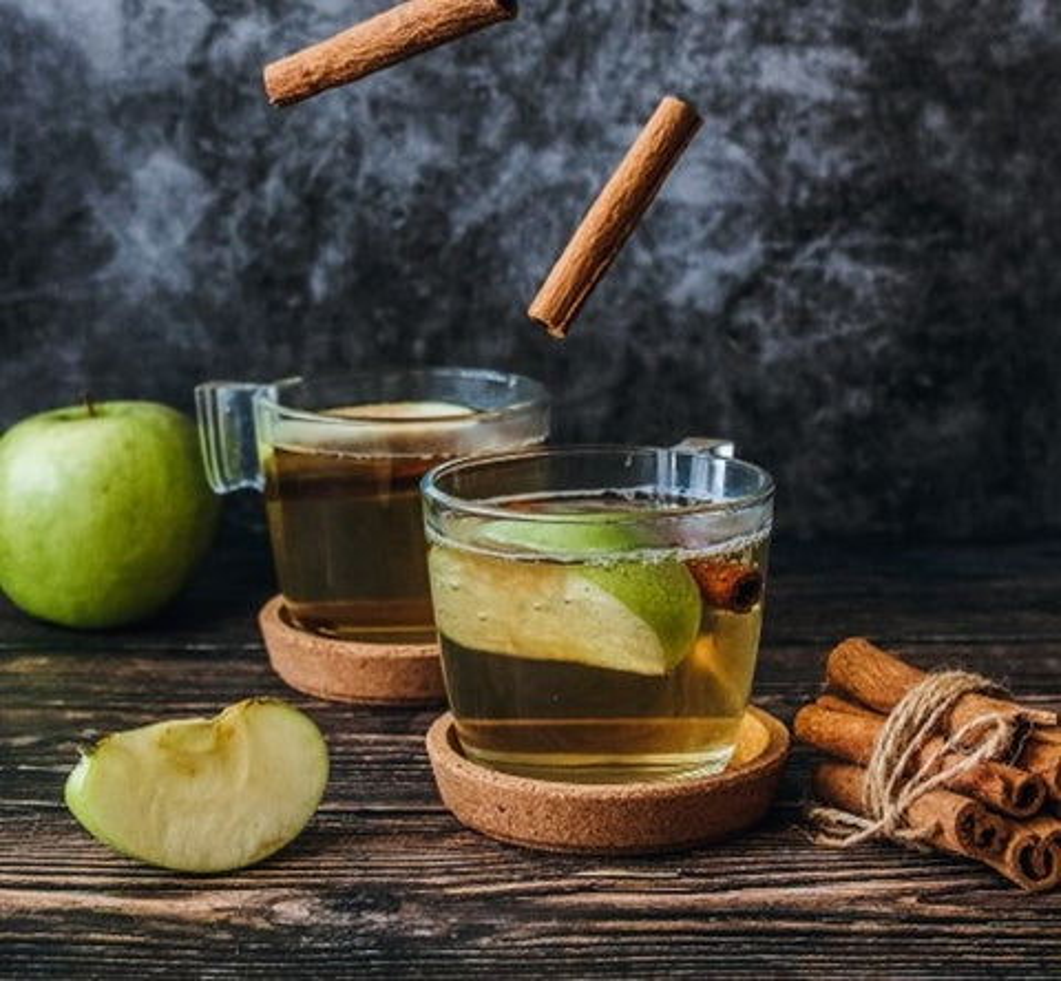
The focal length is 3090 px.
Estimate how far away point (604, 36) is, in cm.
109.1
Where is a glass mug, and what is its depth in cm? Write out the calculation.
Pixel: (359, 480)
Opposite edges: (270, 542), (509, 374)
Apparent size = √((509 − 270)² + (542 − 374)²) = 292 px
True size ≈ 9.0 cm
Distance = focal length × true size ÷ apparent size = 3090 × 9.0 ÷ 292 = 95.2 cm
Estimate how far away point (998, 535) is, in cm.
114.5
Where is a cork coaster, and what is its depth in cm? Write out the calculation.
Pixel: (613, 800)
Opposite edges: (445, 800), (776, 787)
Apparent size = √((776 − 445)² + (800 − 787)²) = 331 px
True size ≈ 8.8 cm
Distance = focal length × true size ÷ apparent size = 3090 × 8.8 ÷ 331 = 82.2 cm
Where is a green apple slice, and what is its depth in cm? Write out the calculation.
Pixel: (566, 602)
Opposite edges: (432, 582), (699, 617)
Apparent size = √((699 − 432)² + (617 − 582)²) = 269 px
True size ≈ 7.1 cm
Distance = focal length × true size ÷ apparent size = 3090 × 7.1 ÷ 269 = 81.6 cm
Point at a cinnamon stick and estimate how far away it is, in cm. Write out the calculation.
Pixel: (964, 778)
Opposite edges: (796, 716), (1044, 800)
Apparent size = √((1044 − 796)² + (800 − 716)²) = 262 px
True size ≈ 7.1 cm
Distance = focal length × true size ÷ apparent size = 3090 × 7.1 ÷ 262 = 83.7 cm
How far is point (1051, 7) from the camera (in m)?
1.083
